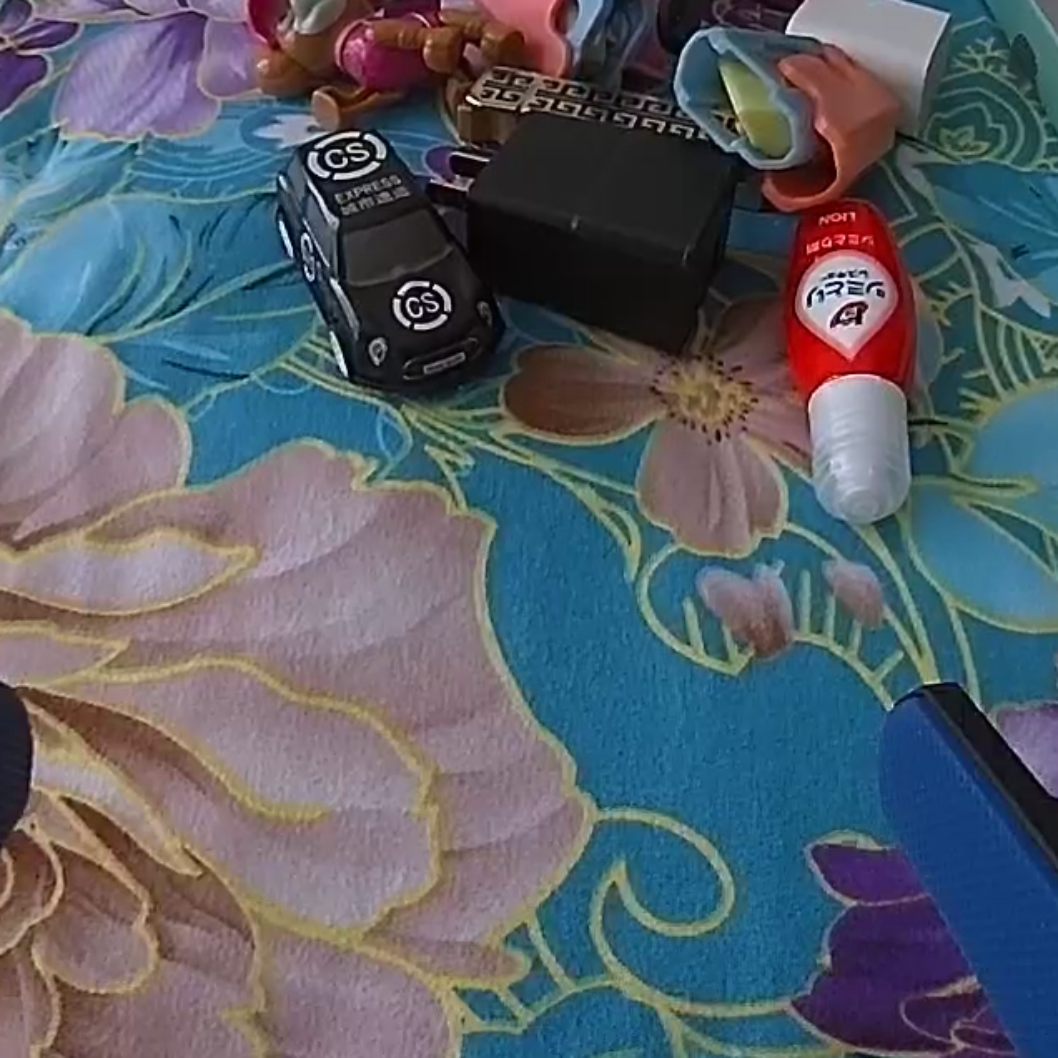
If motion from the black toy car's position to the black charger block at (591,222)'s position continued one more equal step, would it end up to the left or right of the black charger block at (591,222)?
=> right
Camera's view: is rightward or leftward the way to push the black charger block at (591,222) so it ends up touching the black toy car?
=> leftward
